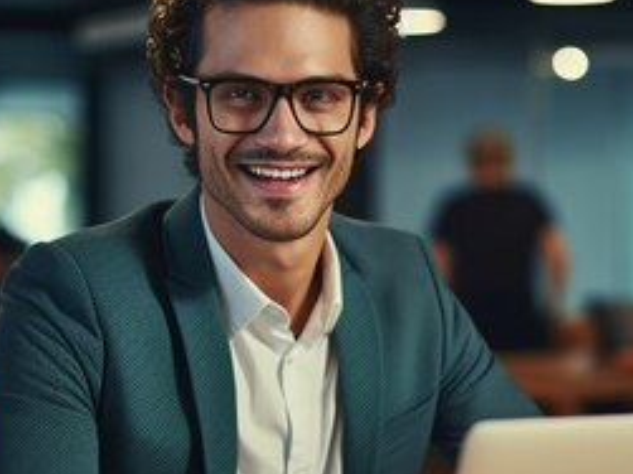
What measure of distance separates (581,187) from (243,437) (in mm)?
11414

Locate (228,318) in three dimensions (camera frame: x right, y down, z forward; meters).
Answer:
(-0.09, 0.09, 2.26)

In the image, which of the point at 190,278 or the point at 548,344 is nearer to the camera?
the point at 190,278

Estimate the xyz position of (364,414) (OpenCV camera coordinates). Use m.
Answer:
(0.05, 0.19, 2.26)

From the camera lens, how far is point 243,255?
227cm

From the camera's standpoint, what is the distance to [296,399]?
227 centimetres

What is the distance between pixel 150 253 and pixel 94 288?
102 mm

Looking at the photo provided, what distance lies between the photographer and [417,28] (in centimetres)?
1188

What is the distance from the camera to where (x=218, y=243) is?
2.27 m

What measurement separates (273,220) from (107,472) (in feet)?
1.02

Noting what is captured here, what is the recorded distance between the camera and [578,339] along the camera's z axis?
944 cm

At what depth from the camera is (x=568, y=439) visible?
152cm

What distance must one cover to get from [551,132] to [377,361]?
11.5m

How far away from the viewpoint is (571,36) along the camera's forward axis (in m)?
13.8

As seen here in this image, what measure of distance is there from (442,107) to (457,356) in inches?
571

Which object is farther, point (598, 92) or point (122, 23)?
point (122, 23)

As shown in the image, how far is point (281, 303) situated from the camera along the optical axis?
2.29m

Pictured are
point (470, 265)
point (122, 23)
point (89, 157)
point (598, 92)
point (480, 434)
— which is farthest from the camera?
point (89, 157)

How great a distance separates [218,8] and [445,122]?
14.8 metres

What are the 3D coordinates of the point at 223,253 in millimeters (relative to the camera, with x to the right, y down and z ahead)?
(-99, 18, 2263)

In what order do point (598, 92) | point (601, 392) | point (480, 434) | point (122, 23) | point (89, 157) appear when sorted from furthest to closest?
point (89, 157) > point (122, 23) > point (598, 92) > point (601, 392) > point (480, 434)

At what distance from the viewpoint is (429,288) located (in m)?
2.45
